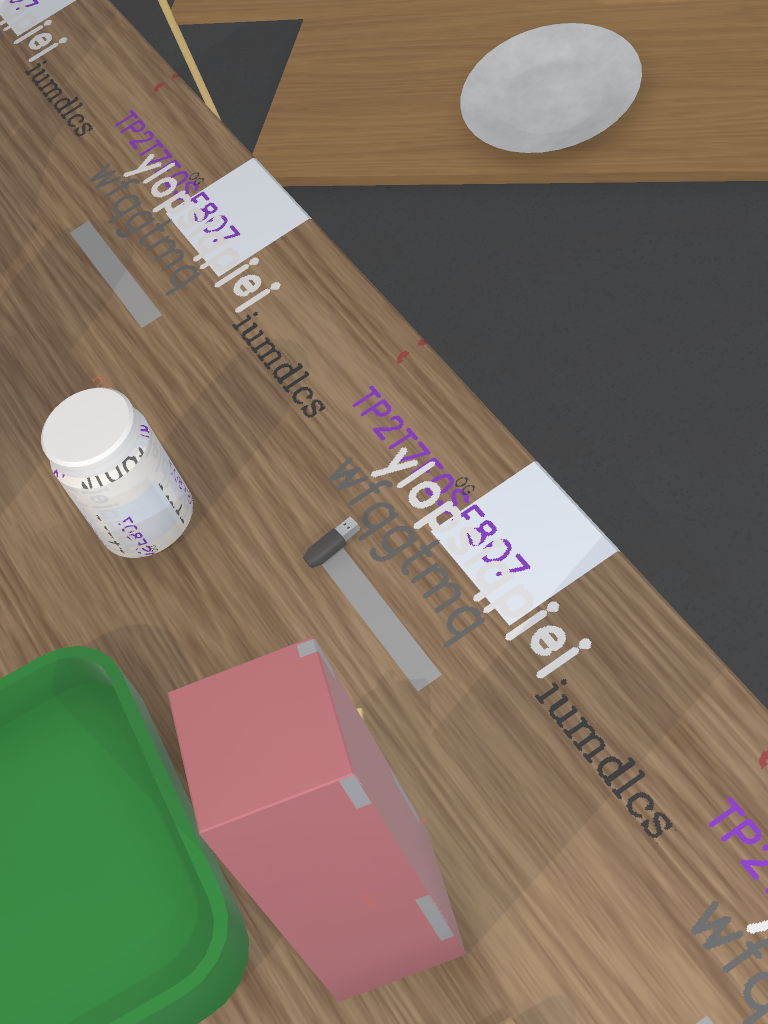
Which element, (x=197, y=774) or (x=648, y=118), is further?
(x=648, y=118)

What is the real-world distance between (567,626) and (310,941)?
24.1 cm

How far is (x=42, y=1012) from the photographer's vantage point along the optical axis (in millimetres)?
907

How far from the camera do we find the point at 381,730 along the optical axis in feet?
3.123

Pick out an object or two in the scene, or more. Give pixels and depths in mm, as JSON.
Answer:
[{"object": "jar", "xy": [117, 472], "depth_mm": 998}, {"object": "box", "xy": [314, 819], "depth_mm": 727}]

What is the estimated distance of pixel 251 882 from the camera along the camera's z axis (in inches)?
29.67

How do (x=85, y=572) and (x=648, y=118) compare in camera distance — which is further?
(x=648, y=118)

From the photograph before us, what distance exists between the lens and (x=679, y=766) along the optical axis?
0.894 meters

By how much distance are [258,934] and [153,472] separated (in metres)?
0.275

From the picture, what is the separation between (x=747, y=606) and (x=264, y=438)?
0.772 metres

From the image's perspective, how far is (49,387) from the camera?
1168mm

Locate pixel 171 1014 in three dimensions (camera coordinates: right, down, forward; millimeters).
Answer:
(-105, 248, 866)

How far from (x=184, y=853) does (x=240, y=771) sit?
23.3 cm

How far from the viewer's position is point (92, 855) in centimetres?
95.2

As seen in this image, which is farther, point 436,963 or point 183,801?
point 183,801

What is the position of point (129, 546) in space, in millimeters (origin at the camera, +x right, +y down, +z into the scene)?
(-152, 21, 1048)

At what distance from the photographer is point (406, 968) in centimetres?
86.1

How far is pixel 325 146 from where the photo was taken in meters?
2.236
